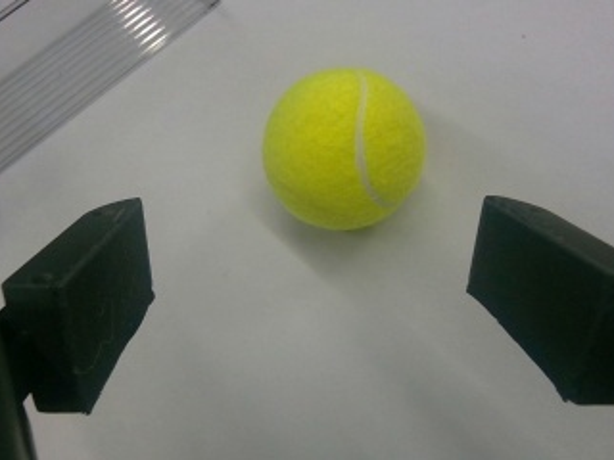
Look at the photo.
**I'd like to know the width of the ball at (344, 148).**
approximately 62 millimetres

